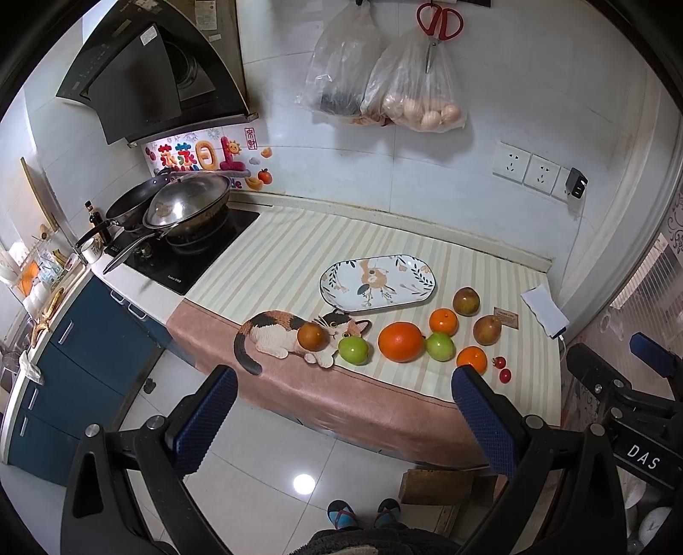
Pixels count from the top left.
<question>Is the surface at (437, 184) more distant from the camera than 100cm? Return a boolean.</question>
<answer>False</answer>
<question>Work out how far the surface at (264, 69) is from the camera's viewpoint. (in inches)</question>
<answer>The distance between the lens and the surface at (264, 69) is 21in.</answer>
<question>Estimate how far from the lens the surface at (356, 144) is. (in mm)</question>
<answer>In camera coordinates, the surface at (356, 144) has a depth of 638mm.</answer>
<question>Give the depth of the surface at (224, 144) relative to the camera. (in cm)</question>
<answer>The distance from the camera to the surface at (224, 144) is 77cm.</answer>
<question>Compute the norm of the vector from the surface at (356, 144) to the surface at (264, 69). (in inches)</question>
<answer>Between the surface at (356, 144) and the surface at (264, 69), the distance is 14in.</answer>
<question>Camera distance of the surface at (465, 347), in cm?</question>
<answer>Looking through the camera, the surface at (465, 347) is about 52cm away.</answer>
